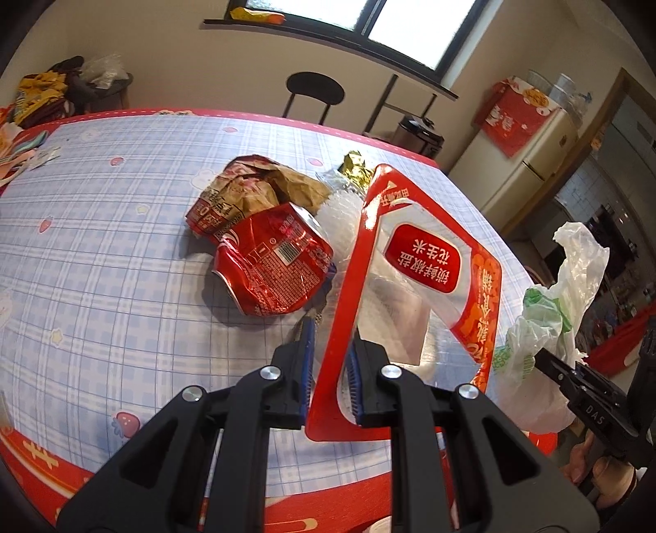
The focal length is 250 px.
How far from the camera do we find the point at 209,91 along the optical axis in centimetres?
91.2

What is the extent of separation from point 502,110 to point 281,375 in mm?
1953

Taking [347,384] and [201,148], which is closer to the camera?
[347,384]

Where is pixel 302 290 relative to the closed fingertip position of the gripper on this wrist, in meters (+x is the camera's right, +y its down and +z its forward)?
(-0.022, -0.011, 0.085)

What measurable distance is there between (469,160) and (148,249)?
76.80 inches

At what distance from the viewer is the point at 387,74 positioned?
109.5 cm

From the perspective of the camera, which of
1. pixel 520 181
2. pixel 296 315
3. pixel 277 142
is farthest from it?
pixel 520 181

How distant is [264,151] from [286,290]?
0.959 feet

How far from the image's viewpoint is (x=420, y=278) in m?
0.124

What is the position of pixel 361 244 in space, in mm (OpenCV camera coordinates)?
(13, -8, 103)

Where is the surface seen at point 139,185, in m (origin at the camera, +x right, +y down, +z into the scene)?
(-0.261, -0.106, 0.264)

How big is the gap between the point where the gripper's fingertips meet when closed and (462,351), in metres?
0.087

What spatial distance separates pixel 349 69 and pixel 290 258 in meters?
1.305

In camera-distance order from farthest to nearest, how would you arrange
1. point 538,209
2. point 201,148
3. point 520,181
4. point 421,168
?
point 538,209, point 520,181, point 421,168, point 201,148

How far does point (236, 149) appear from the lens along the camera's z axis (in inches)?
14.72

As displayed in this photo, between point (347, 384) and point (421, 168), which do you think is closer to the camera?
point (347, 384)

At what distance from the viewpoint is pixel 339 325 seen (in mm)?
94

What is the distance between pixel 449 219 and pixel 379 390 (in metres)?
0.104

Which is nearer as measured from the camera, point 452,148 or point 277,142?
point 277,142

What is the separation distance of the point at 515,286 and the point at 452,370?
399 millimetres

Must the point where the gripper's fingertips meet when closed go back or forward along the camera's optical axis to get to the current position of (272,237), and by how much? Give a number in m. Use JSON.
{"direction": "forward", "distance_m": 0.092}

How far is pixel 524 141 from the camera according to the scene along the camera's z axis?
1.090 metres

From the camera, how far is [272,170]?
0.268 m

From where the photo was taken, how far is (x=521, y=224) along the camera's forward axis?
5.486ft

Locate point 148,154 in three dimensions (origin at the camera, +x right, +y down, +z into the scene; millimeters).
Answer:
(-290, -175, 302)

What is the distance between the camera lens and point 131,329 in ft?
0.571

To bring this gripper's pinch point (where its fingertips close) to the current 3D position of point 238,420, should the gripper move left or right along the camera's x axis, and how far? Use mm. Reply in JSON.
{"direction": "left", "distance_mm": 23}
